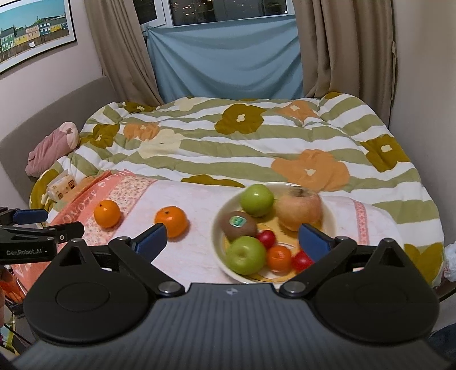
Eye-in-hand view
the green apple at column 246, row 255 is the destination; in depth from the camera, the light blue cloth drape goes closer
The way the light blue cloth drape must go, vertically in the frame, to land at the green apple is down.
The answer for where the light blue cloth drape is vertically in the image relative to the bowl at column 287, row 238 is up.
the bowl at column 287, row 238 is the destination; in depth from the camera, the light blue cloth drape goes closer
